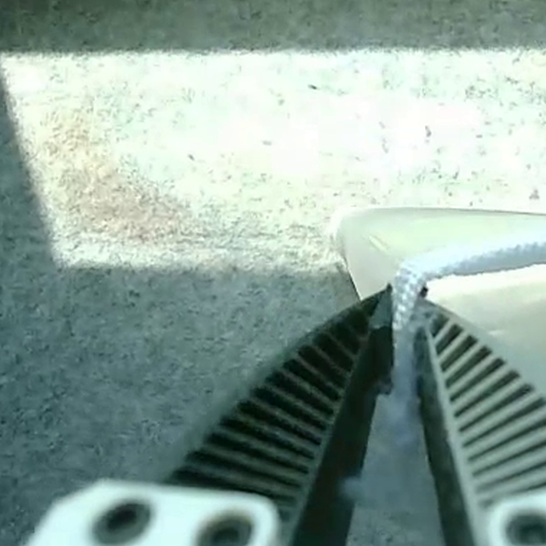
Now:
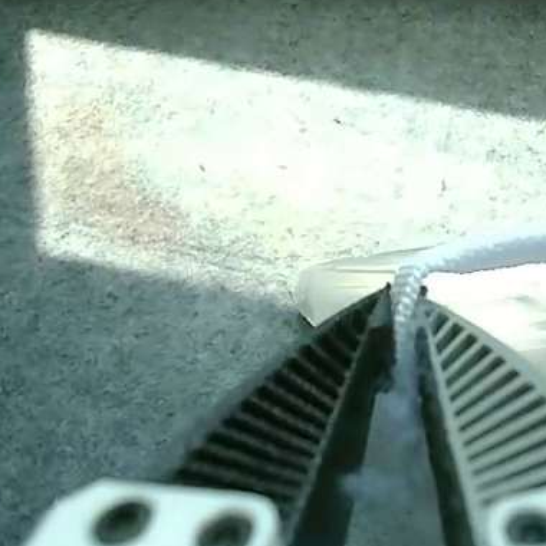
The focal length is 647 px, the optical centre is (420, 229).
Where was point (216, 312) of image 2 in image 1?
[232, 292]
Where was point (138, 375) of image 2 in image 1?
[173, 361]
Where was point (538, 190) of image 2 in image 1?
[523, 119]
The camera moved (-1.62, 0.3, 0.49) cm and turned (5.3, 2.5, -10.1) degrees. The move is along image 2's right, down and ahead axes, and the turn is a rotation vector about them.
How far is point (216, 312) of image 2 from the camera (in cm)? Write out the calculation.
Match in image 1: (232, 292)
Lens distortion: small
Corrected for the turn = (232, 292) rotated by (-5.3, -2.5, 10.1) degrees = (185, 317)
Disparity in x = 185 − 216 = -31 px
Pixels from centre = 185 − 420 = -235 px
Depth = (focal length × move right − pixels from centre × move ahead) ÷ disparity = (647 × (-1.62) − (-235) × 0.49) ÷ (-31) = (-1048.14 − (-115.15)) ÷ (-31) = -932.99 ÷ (-31) = 30.1 cm
